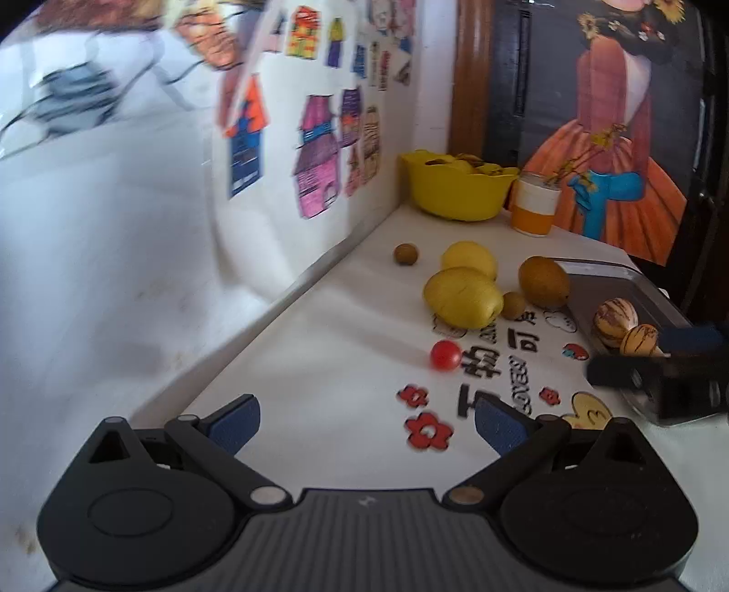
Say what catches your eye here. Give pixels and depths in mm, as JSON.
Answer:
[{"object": "red cherry tomato", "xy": [445, 354], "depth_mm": 240}, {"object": "white-and-orange cup", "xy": [535, 205], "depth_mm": 504}, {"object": "yellow bowl", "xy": [455, 191], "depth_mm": 494}, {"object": "metal tray", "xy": [606, 285], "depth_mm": 388}, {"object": "brown kiwi", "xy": [543, 281], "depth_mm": 311}]

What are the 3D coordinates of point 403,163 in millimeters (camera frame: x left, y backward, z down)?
(-68, -576, -282)

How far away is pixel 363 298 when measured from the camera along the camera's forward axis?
317 millimetres

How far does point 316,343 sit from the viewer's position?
0.252 meters

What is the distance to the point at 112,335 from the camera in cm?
13.0

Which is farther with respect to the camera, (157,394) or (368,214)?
(368,214)

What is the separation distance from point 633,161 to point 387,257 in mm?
850

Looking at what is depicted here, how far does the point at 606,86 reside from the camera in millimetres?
567

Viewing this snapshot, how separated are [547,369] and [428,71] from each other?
62.1 cm

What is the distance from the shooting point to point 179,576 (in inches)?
1.34

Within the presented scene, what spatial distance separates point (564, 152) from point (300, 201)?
32.19 inches

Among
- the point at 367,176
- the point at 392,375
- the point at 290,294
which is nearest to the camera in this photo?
the point at 392,375

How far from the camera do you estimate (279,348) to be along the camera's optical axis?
23.6 centimetres

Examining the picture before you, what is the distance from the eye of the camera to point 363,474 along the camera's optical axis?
6.66 inches

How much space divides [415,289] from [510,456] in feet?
0.928

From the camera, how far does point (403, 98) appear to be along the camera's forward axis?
1.605ft

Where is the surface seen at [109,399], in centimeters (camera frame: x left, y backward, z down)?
(13.1, -13.1, 4.2)

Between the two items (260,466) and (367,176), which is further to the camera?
(367,176)
